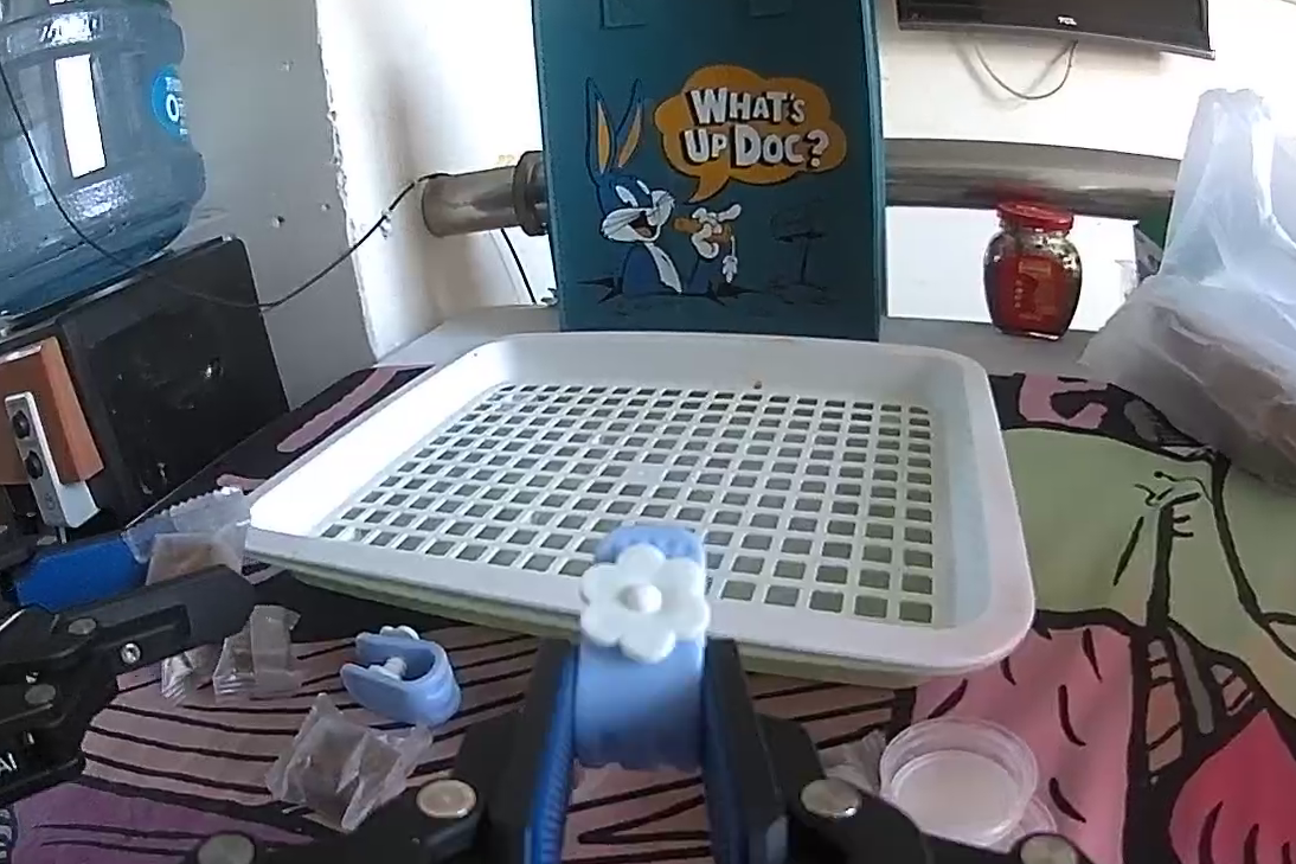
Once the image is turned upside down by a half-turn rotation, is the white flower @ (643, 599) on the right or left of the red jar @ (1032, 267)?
right
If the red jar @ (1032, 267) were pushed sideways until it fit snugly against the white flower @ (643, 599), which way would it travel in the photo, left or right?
left
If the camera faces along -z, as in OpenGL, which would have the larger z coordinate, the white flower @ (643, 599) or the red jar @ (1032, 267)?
the white flower
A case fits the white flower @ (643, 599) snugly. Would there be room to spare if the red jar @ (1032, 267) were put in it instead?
no
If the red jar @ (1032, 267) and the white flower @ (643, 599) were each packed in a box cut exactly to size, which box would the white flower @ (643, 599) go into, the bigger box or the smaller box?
the smaller box
